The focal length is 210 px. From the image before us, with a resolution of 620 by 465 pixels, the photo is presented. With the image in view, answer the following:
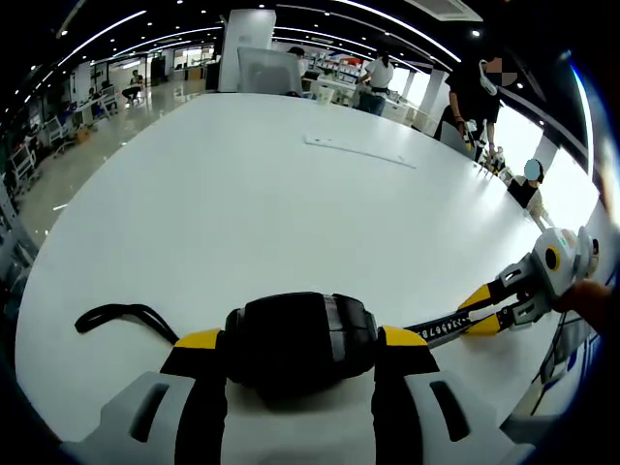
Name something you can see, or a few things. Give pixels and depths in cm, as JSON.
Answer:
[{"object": "tape measure", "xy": [301, 339], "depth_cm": 7.2}]

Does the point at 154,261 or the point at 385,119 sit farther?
the point at 385,119

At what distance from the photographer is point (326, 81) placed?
2257 millimetres

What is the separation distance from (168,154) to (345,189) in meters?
0.345

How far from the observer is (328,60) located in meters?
3.828

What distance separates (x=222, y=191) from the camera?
26.0 centimetres

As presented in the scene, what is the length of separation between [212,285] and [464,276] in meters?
0.335

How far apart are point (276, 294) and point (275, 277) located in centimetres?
1.7

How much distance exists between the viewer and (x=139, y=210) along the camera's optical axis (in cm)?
21.1

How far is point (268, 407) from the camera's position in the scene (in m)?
0.111

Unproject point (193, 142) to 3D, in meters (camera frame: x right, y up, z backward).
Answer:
(-0.238, 0.198, -0.354)

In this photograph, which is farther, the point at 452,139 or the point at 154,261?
the point at 452,139

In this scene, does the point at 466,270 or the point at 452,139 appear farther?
the point at 452,139

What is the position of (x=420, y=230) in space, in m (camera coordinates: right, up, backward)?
(0.183, 0.009, -0.287)

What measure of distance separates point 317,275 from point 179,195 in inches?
8.44

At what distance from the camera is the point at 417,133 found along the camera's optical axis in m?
0.903

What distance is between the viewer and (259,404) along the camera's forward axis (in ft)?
0.362

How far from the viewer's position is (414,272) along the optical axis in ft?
0.740
